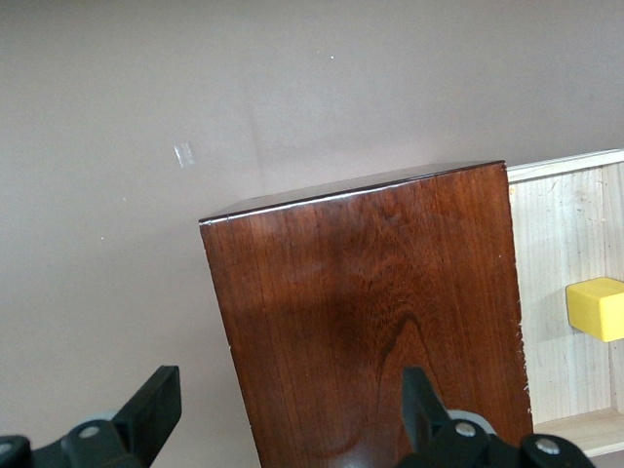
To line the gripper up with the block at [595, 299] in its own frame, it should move 303 mm right and 22 mm down.
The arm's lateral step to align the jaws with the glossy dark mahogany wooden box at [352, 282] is 42 mm right.
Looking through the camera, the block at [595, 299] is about 391 mm away.
